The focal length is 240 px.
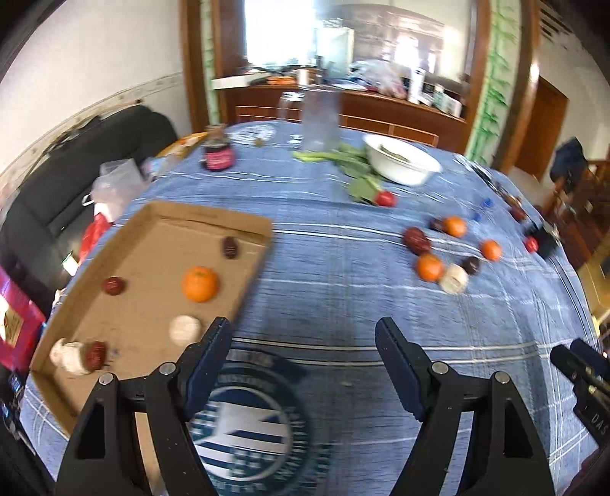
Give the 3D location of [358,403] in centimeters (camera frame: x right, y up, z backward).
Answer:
(4.5, -11.9, -16.0)

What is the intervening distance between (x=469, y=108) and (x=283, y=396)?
3.589 feet

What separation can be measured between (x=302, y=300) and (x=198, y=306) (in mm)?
105

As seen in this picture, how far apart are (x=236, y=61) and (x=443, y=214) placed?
1.319 metres

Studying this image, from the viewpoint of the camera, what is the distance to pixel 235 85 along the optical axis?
87.2 centimetres

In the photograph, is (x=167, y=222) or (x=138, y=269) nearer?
(x=138, y=269)

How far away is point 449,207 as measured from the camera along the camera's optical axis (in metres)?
0.350

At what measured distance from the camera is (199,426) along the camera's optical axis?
0.140 m

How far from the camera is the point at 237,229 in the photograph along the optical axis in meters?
0.267

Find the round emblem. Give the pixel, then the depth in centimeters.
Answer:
(248, 419), 14.9 centimeters

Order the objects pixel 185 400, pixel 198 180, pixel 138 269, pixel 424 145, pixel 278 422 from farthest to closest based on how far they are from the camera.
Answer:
1. pixel 424 145
2. pixel 198 180
3. pixel 138 269
4. pixel 278 422
5. pixel 185 400

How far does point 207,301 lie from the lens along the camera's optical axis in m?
0.219

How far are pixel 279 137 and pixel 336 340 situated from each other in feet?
1.612

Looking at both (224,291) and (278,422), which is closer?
(278,422)

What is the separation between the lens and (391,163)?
347mm

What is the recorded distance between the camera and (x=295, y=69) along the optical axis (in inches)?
35.86

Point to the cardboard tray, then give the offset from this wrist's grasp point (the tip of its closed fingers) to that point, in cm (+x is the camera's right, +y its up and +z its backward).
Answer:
[153, 237], offset (-21.4, 6.3, -15.2)

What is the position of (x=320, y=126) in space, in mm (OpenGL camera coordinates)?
(32, 250, -402)

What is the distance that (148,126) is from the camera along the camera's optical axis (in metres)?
0.890
